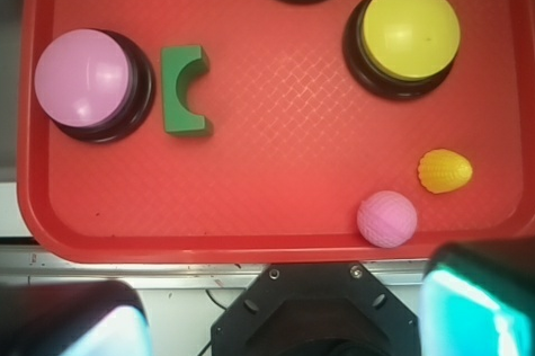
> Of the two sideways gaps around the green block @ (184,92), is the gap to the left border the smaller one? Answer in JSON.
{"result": "yes"}
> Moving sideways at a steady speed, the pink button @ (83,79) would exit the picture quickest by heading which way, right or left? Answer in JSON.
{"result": "left"}
